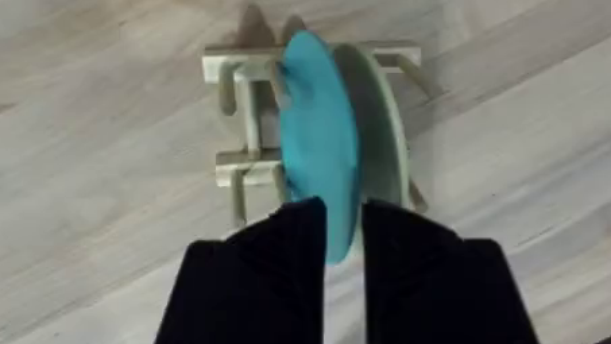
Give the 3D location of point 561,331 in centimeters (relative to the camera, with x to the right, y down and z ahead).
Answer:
(24.5, 15.2, 45.3)

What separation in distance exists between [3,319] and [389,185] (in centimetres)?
29.6

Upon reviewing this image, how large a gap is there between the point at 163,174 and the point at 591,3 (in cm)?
29.2

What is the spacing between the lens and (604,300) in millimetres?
441

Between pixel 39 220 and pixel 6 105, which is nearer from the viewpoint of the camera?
pixel 6 105

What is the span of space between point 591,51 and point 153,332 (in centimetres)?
37.2

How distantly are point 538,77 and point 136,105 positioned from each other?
0.26 meters

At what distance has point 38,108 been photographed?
0.29 meters

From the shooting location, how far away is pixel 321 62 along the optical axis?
0.750 ft

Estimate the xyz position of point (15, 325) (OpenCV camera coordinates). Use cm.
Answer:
(-20.3, 10.8, 36.0)

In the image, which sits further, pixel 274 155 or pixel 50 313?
pixel 50 313

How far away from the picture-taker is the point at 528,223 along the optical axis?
38.2 cm

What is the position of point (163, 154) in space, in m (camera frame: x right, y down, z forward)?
(-0.087, -0.011, 0.313)

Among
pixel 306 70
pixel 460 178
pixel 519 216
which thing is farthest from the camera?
pixel 519 216

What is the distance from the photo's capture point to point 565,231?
39.3 cm

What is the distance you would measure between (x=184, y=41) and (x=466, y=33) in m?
0.17

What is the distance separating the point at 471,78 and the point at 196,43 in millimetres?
172

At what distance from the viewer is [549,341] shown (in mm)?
457

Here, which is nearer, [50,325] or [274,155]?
[274,155]

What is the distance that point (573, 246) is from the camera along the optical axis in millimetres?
401

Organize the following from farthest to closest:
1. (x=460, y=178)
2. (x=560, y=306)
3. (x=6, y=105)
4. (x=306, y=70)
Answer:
(x=560, y=306) > (x=460, y=178) > (x=6, y=105) > (x=306, y=70)

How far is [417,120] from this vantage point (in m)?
0.33

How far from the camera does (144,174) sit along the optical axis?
31.8cm
